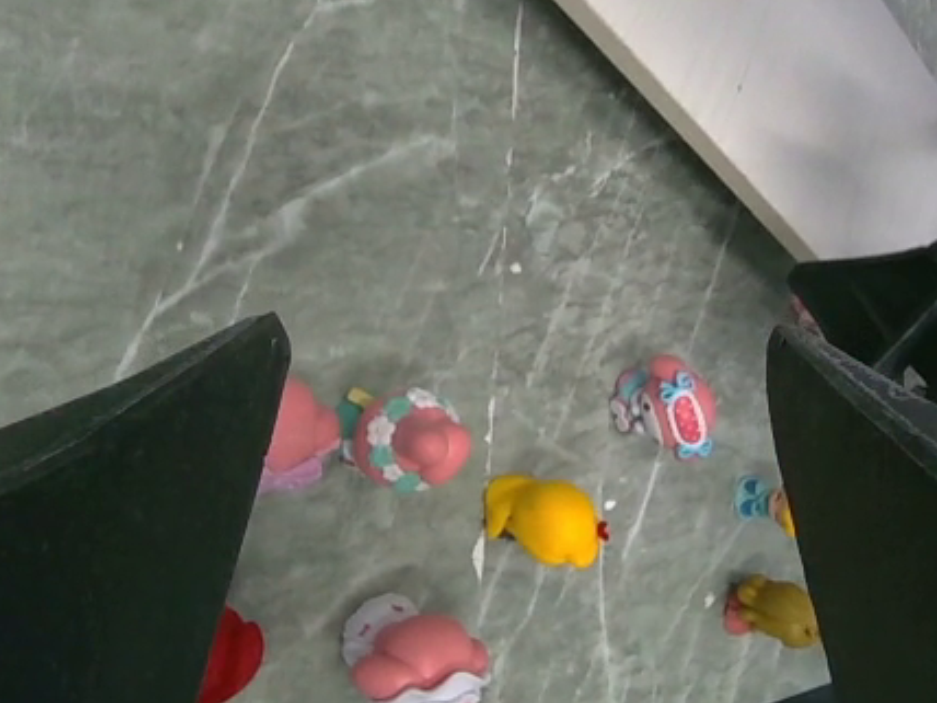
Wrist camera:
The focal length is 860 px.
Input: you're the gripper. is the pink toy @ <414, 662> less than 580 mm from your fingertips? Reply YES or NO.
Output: YES
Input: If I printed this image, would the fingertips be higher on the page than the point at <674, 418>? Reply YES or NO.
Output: YES
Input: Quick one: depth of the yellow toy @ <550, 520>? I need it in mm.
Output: 382
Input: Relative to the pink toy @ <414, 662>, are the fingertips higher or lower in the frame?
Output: higher
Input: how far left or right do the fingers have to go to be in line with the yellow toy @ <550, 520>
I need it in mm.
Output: right by 3
